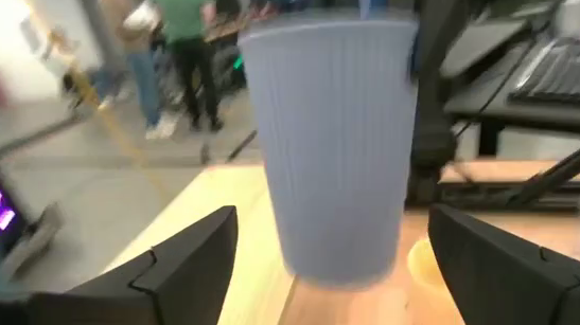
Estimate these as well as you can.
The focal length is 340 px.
Operator: depth of the spot at pixel x=290, y=136
Robot: 0.133 m
Operator: Of the spot at pixel x=323, y=257 and the spot at pixel x=147, y=195, which sits deeper in the scene?
Robot: The spot at pixel x=147, y=195
Operator: Which object lies further away from the lens, the spot at pixel x=525, y=115 or the spot at pixel x=22, y=84?
Robot: The spot at pixel x=22, y=84
Operator: Is the spot at pixel x=488, y=281 further back in the scene than the spot at pixel x=195, y=138?
Robot: No
Operator: Compute the norm of the vector from the spot at pixel x=525, y=115 to the spot at pixel x=488, y=281.
Robot: 0.748 m
